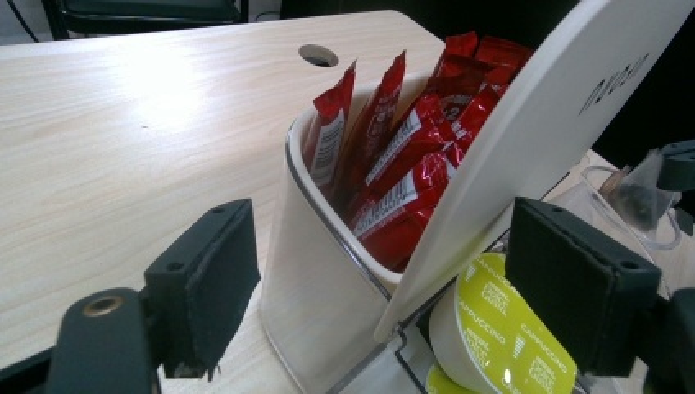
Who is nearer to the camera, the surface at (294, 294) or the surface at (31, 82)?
surface at (294, 294)
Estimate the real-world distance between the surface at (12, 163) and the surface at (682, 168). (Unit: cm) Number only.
41.8
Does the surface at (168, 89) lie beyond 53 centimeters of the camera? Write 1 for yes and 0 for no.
0
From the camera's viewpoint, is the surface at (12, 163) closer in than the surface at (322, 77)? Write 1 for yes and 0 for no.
1
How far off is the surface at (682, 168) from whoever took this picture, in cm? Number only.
20.8
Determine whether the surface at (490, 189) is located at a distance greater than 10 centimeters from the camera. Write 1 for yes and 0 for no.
0
